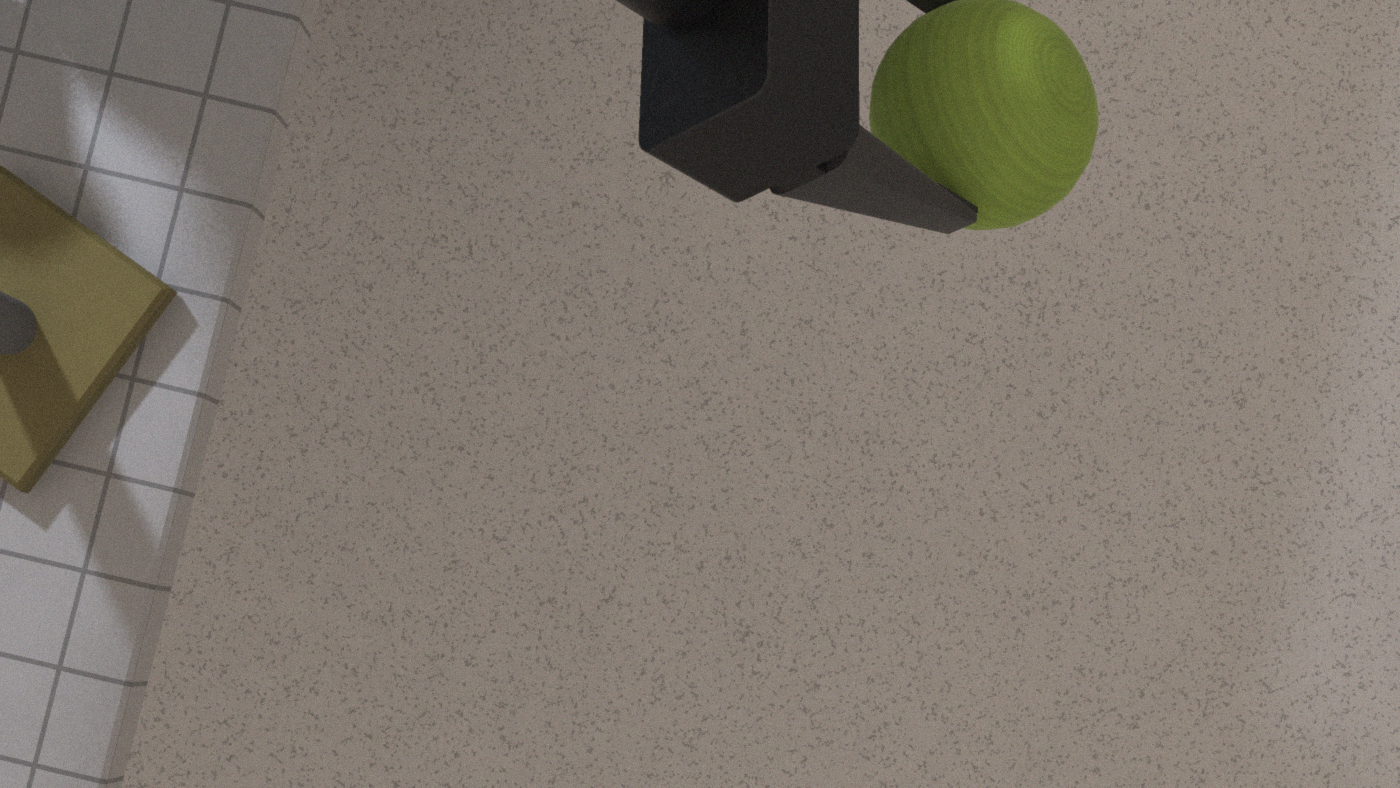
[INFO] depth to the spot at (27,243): 3 feet
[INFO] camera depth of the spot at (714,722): 5 feet
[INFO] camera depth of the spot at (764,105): 2 feet
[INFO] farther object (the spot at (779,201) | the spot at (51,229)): the spot at (779,201)
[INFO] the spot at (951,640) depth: 5 feet
